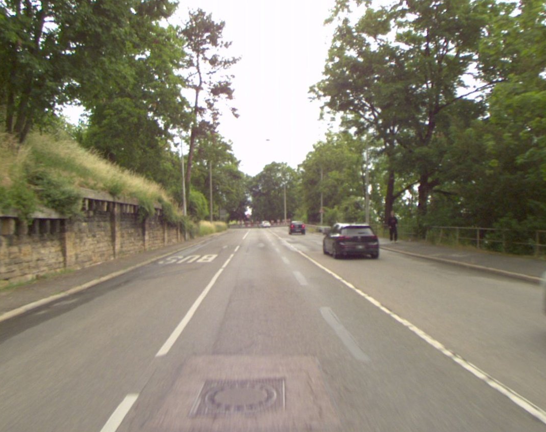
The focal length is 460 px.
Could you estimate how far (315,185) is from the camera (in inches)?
2717

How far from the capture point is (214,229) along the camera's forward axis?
192 ft

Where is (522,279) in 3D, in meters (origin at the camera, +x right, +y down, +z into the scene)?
(6.61, 1.69, 12.68)

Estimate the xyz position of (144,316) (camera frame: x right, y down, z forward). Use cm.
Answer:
(-239, 185, 836)

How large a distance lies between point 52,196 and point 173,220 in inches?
686

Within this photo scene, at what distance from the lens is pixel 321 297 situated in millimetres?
10492

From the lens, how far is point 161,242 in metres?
28.1

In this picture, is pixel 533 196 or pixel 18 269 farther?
pixel 533 196

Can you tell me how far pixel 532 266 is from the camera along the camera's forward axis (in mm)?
14772

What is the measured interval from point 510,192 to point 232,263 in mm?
10735

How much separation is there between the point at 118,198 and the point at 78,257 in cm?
422

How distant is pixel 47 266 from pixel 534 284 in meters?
12.7

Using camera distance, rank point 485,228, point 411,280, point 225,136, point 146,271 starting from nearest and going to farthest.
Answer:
point 411,280
point 146,271
point 485,228
point 225,136

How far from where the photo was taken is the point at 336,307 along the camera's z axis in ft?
30.9

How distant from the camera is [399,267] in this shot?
1725 cm

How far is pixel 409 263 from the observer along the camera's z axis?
18880 mm

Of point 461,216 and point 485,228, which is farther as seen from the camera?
point 461,216

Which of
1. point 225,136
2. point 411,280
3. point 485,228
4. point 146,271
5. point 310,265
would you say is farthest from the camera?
point 225,136

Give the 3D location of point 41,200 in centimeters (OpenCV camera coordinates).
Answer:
(-648, -42, 1256)

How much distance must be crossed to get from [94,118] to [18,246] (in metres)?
25.1

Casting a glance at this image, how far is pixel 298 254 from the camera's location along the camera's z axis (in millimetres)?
24012

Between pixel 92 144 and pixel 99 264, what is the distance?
22.5m

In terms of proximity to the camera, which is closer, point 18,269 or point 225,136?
point 18,269
